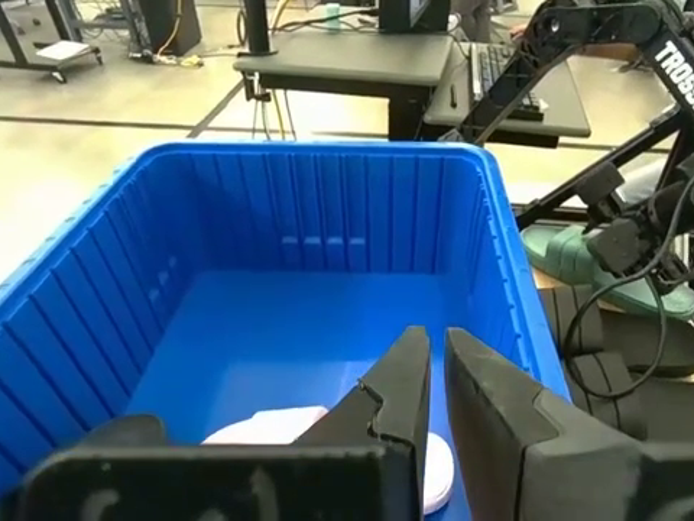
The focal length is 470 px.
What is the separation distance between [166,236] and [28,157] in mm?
2619

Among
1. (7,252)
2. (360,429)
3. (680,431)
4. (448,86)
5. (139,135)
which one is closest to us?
(360,429)

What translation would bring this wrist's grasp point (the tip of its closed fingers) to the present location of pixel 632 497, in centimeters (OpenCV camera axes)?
(0.1, -0.1, -7.3)

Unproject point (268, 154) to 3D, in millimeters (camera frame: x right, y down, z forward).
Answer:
(-97, -134, 603)

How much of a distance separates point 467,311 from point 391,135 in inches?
23.29

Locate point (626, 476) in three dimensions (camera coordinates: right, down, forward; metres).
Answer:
(0.022, 0.017, 0.035)

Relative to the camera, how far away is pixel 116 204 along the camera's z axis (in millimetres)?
525

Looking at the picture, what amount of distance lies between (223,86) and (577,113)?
9.639 feet

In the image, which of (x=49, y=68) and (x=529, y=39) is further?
(x=49, y=68)

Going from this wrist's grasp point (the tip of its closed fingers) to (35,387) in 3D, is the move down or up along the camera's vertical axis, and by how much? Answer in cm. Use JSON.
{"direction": "down", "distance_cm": 8.5}

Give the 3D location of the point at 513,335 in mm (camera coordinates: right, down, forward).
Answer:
(133, 59, 362)

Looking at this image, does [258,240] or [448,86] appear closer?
[258,240]

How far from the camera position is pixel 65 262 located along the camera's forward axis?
0.451m

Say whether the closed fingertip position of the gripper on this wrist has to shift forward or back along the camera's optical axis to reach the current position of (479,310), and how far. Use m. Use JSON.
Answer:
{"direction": "forward", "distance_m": 0.397}

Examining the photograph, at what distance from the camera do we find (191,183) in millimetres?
635

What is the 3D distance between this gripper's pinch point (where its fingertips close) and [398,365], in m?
0.028

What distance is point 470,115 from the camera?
62.9 centimetres

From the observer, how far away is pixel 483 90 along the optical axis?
0.995 metres

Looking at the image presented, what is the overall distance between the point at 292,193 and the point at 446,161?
204mm

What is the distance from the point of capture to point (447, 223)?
2.063 feet

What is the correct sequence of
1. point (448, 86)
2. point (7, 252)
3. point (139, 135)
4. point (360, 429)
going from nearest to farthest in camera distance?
1. point (360, 429)
2. point (448, 86)
3. point (7, 252)
4. point (139, 135)

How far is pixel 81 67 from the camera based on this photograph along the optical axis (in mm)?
3802

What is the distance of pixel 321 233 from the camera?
26.01 inches

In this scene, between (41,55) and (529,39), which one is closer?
(529,39)

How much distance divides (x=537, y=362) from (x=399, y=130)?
31.84 inches

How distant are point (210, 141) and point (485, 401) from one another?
605 mm

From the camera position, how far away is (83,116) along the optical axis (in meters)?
3.103
